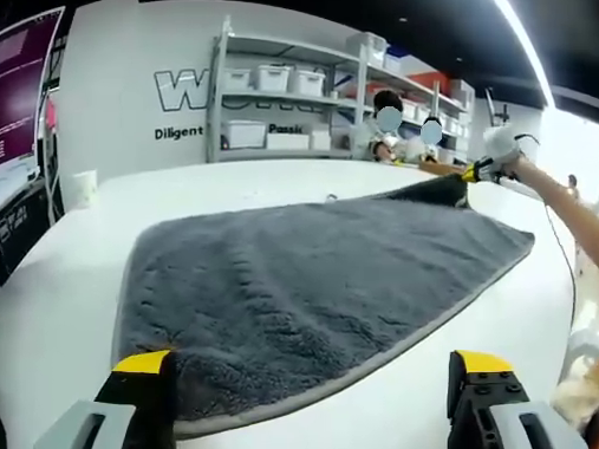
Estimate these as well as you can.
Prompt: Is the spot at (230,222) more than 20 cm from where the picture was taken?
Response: yep

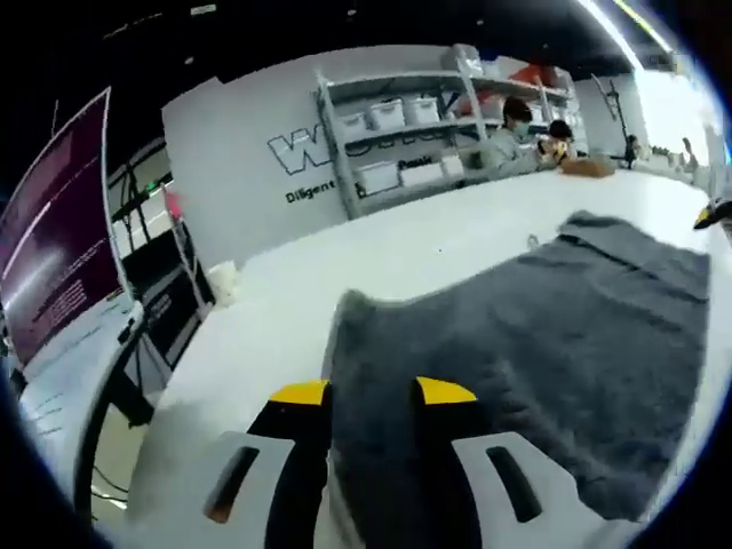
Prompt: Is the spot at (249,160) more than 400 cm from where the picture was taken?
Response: nope

